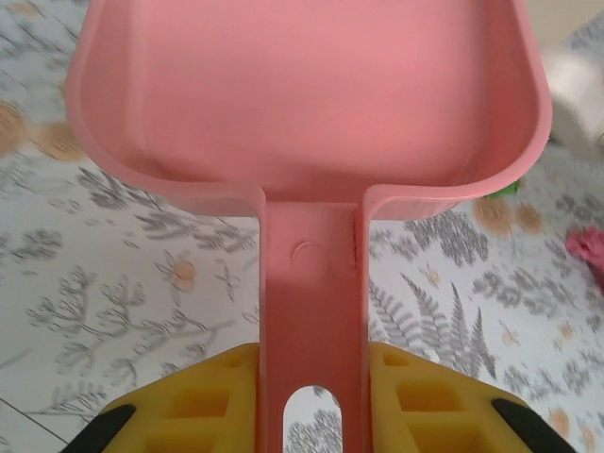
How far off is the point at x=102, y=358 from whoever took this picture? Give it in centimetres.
18.6 centimetres, roughly.

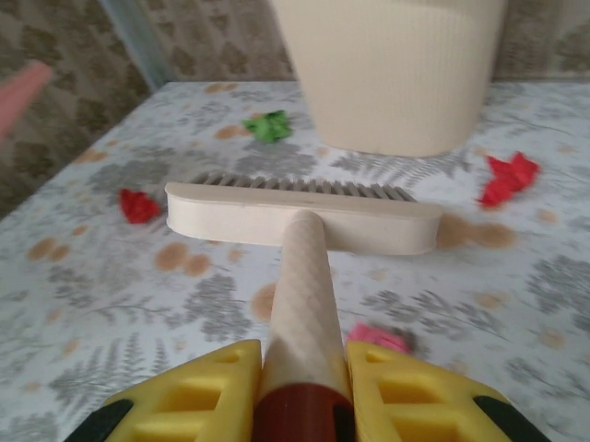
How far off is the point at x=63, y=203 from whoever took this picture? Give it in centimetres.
54.7 centimetres, roughly.

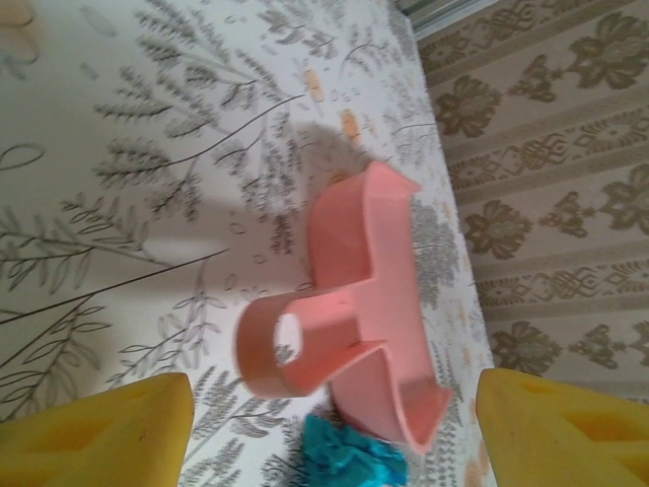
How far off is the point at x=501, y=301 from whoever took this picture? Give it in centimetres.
45.2 centimetres, roughly.

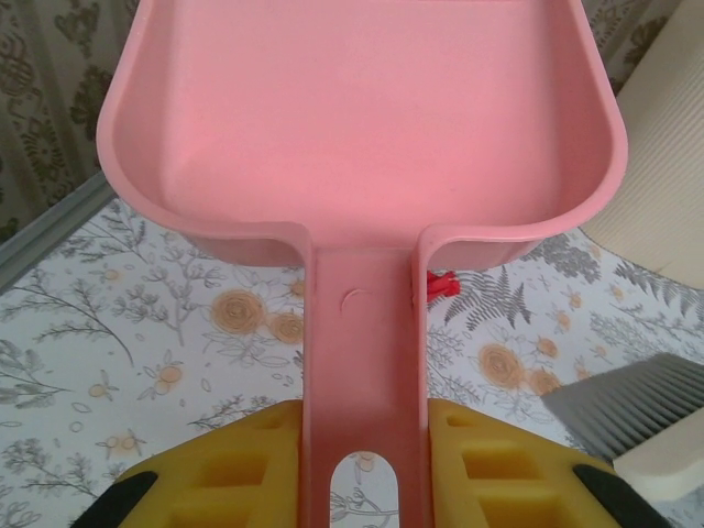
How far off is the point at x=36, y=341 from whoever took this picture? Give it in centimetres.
27.4 centimetres, roughly.

